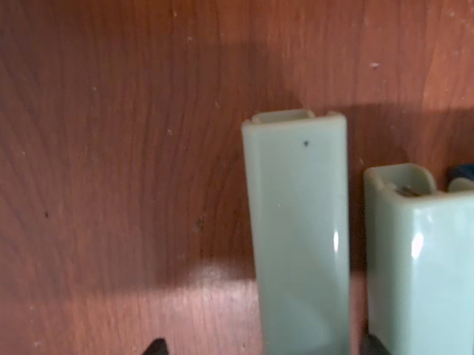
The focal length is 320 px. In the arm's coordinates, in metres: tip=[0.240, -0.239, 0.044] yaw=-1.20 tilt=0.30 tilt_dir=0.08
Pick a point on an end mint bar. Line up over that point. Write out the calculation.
End mint bar: at (297, 241)
Spot straight below the gripper: (270, 340)
Offset right in the image ≈ 0.008 m
Offset up in the image ≈ 0.030 m
Image right, in the arm's axes = (cos(yaw), sin(yaw)) = (cos(-1.20), sin(-1.20)) = (0.362, -0.932)
Image up, in the arm's axes = (-sin(yaw), cos(yaw)) = (0.932, 0.362)
Move = offset right * image right + offset up * image up = 0.008 * (0.362, -0.932) + 0.030 * (0.932, 0.362) = (0.031, 0.003) m
Target = tip + move = (0.240, -0.239) + (0.031, 0.003) = (0.271, -0.236) m
Length of the move = sqrt(0.031^2 + 0.003^2) = 0.031 m
Lined up already (within 0.02 m)? 0.031 >= 0.02, so no
